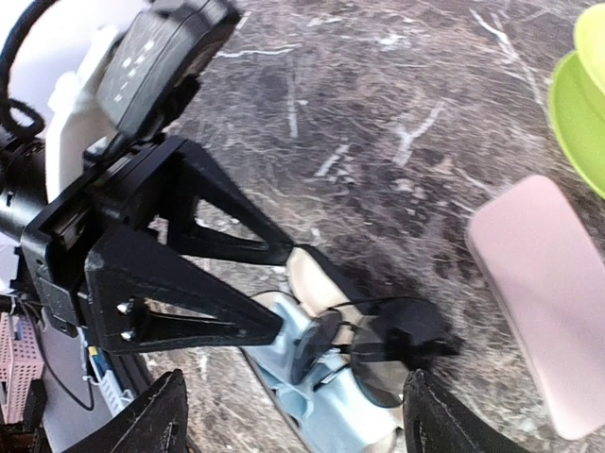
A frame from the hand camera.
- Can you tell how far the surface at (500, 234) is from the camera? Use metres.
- 0.170 m
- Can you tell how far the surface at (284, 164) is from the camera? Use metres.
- 0.311 m
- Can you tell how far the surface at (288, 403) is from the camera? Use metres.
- 0.201 m
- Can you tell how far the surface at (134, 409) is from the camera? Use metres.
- 0.067 m
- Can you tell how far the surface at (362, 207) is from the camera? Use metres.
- 0.257 m
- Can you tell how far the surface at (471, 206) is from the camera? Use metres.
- 0.211 m
